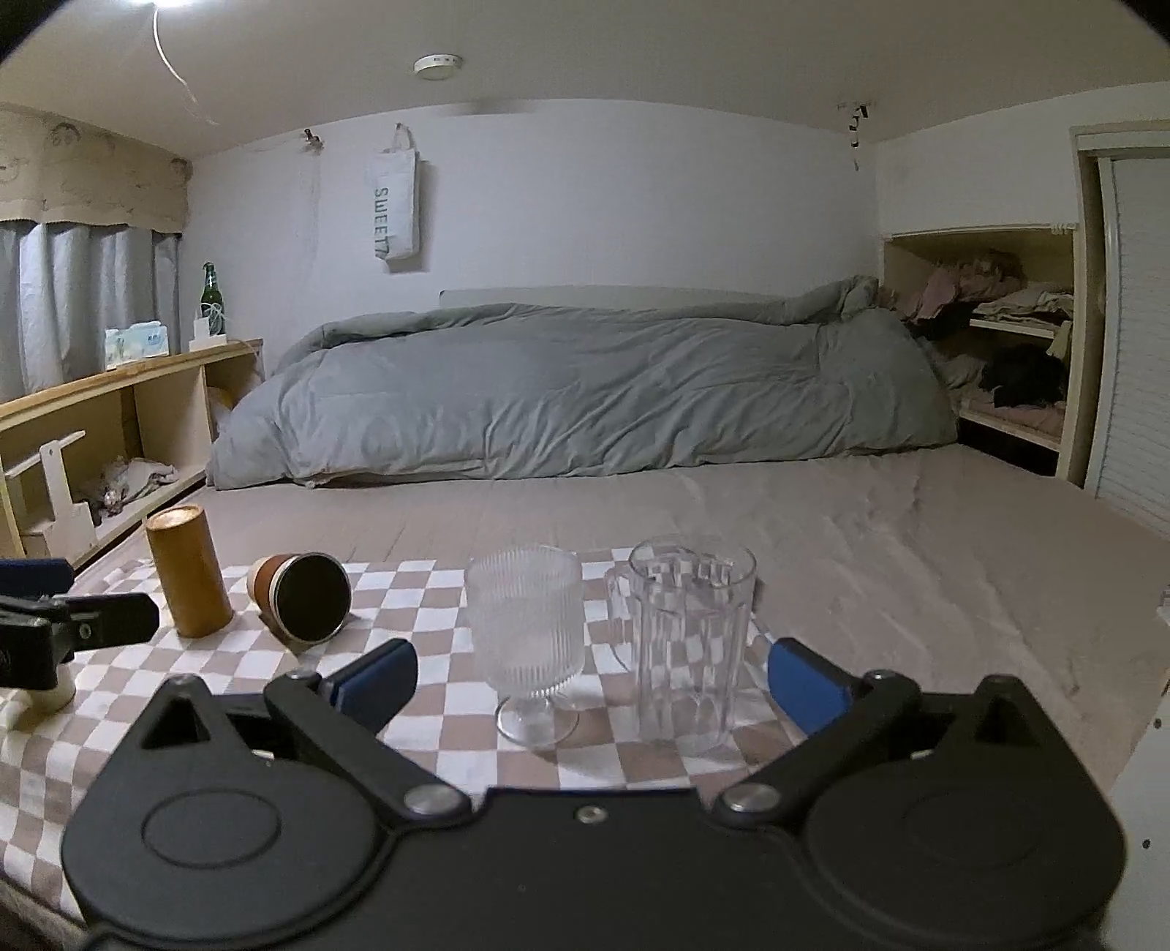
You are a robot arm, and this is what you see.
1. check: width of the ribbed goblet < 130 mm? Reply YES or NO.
YES
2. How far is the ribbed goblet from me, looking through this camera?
311 mm
